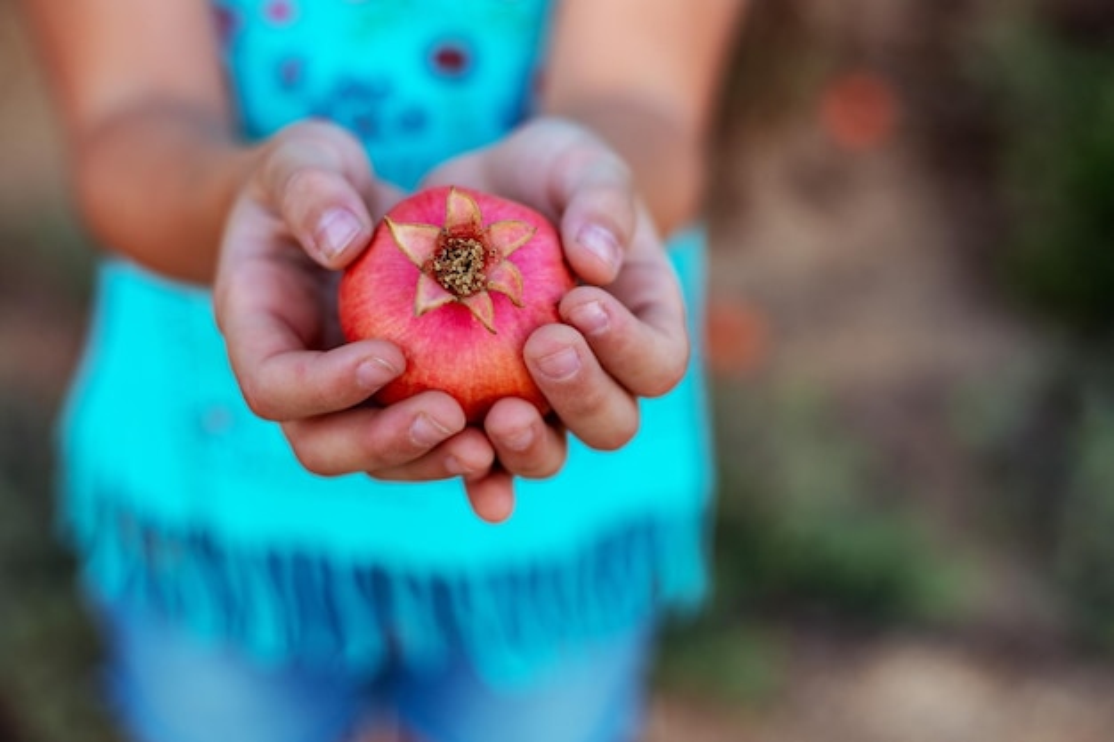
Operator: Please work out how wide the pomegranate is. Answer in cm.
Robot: I'd put it at 6.4 cm.
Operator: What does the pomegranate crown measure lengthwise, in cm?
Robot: I'd say 4.1 cm.
